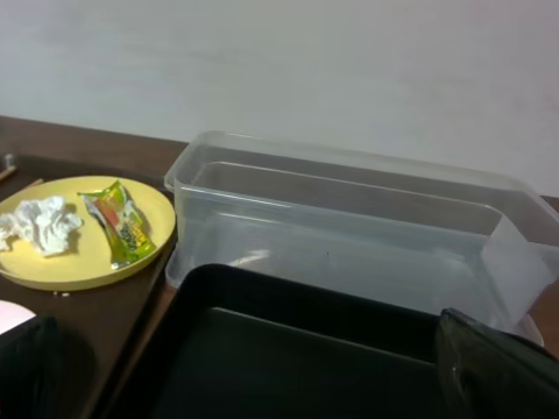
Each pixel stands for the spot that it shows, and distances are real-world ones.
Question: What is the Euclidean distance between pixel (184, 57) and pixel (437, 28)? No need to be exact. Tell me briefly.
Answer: ~346 millimetres

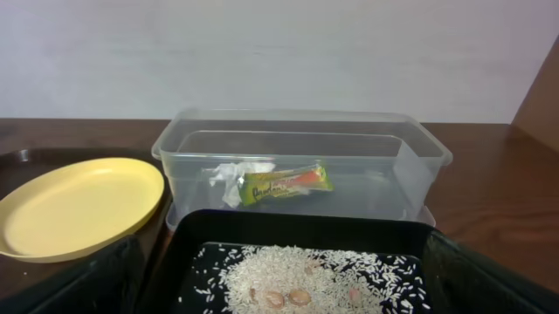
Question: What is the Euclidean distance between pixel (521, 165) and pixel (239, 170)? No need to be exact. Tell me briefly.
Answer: ~493 millimetres

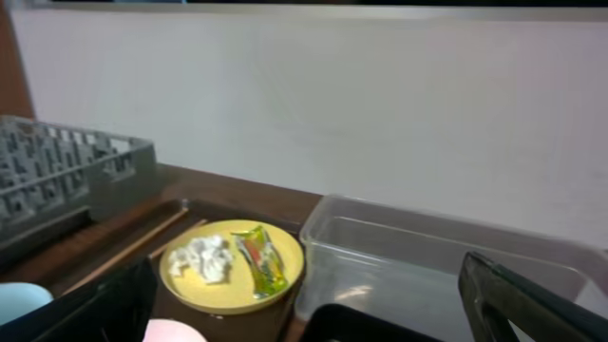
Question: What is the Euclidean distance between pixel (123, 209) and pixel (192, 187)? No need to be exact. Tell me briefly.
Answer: ~144 millimetres

